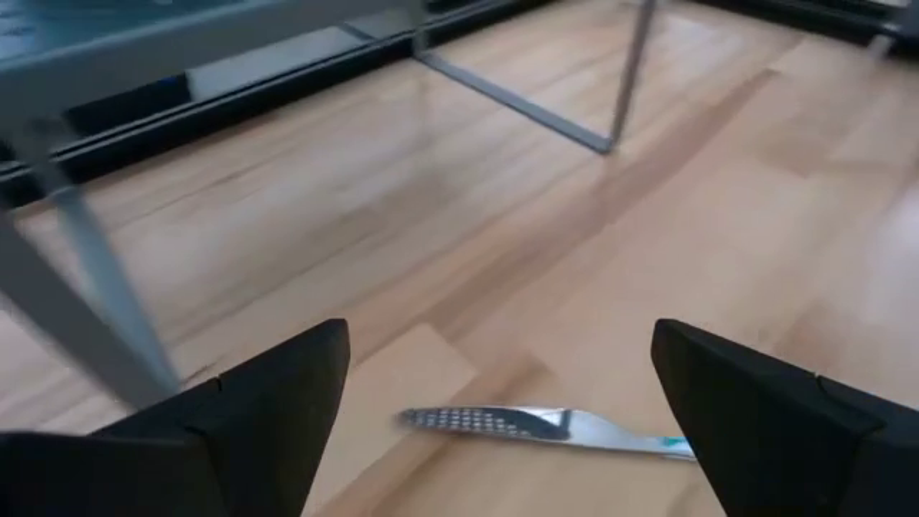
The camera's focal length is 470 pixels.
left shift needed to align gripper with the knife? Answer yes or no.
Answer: No
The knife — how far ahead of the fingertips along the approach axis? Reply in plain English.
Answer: 2.8 inches from the fingertips.
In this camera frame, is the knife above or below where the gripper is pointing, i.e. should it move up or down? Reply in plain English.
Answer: Needs to go down.
